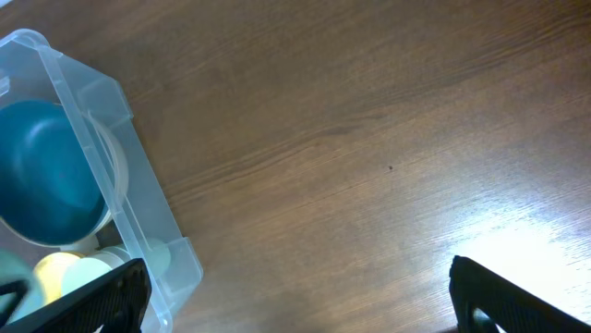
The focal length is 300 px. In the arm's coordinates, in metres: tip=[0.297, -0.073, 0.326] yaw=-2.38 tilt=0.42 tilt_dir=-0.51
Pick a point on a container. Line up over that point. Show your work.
Container: at (35, 60)
Where the gripper would land: (325, 184)
Error right in the image ~ -0.349 m
Error up in the image ~ 0.156 m
Image right, in the arm's axes = (cos(yaw), sin(yaw)) = (cos(-2.38), sin(-2.38)) = (-0.724, -0.690)
Image up, in the arm's axes = (-sin(yaw), cos(yaw)) = (0.690, -0.724)
Move = error right * image right + error up * image up = -0.349 * (-0.724, -0.690) + 0.156 * (0.690, -0.724) = (0.360, 0.128) m
Goal = tip + move = (0.297, -0.073) + (0.360, 0.128) = (0.657, 0.055) m
Distance to move = sqrt(0.360**2 + 0.128**2) = 0.382 m
Lined up before the move (within 0.02 m)? 0.382 >= 0.02, so no
